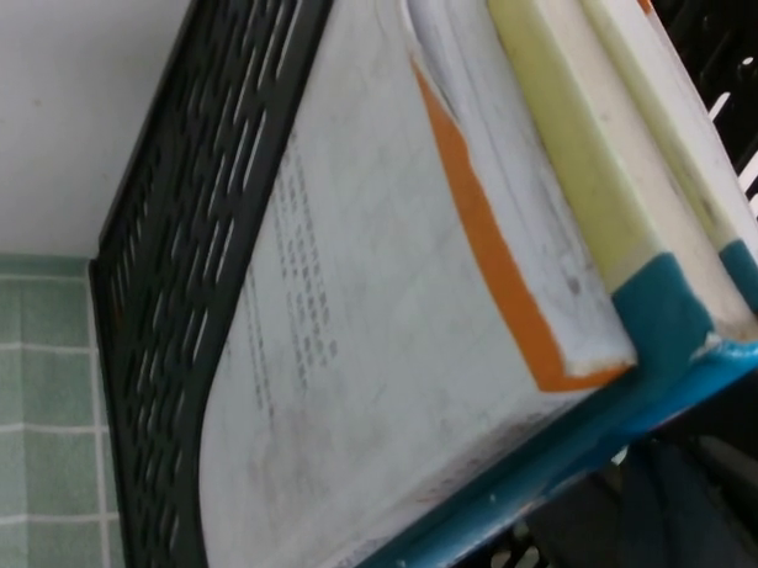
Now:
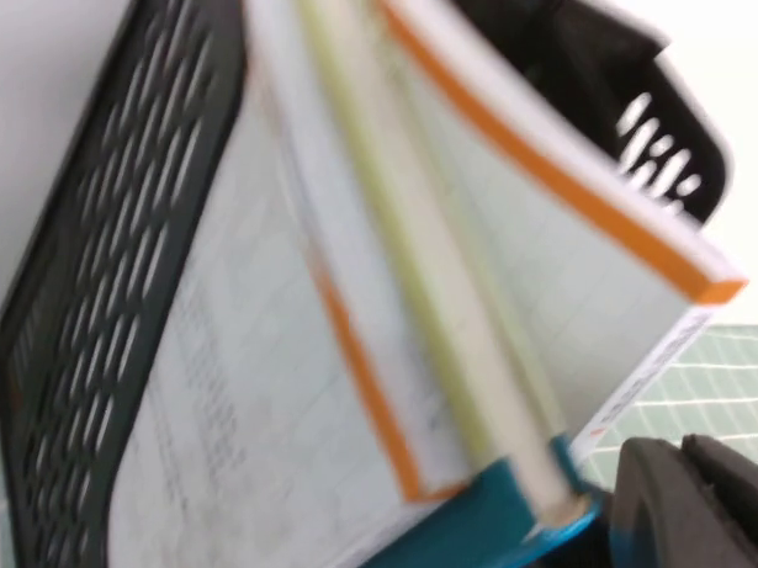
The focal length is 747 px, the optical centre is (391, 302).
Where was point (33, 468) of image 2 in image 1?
[134, 388]
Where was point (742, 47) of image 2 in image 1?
out of view
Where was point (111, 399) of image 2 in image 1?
[208, 306]
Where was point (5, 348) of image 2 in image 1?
[109, 268]
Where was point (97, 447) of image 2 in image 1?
[194, 358]
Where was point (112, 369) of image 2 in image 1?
[211, 271]
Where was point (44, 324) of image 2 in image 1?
[146, 238]
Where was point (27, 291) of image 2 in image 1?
[130, 206]
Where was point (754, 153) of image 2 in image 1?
out of view
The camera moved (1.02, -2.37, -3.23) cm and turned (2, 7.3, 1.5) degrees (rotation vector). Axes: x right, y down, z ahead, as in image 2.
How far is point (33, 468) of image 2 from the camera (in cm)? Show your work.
Match in image 1: (134, 388)
Lens distortion: small
Corrected for the turn = (134, 388) rotated by (-2, -7.3, -1.5) degrees = (23, 428)
Shift in y = 428 - 468 = -40 px
Pixels from centre = 428 - 302 = 126 px
Depth = (focal length * move down - pixels from centre * move ahead) / shift = (747 * (-2.37) - 126 * (-3.23)) / (-40) = (-1770.39 - (-406.98)) / (-40) = -1363.41 / (-40) = 34.1 cm
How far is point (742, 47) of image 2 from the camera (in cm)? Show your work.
Match in image 1: out of view, so can't triangulate
Depth by eye: about 46.6 cm
